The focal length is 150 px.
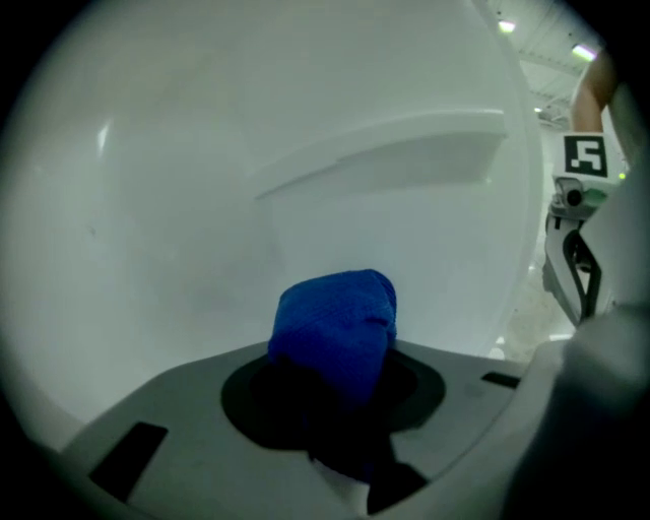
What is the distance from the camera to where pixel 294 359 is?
0.252 feet

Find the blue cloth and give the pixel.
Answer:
(340, 324)

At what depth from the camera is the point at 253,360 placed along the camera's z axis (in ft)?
0.261

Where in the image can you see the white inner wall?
(204,204)
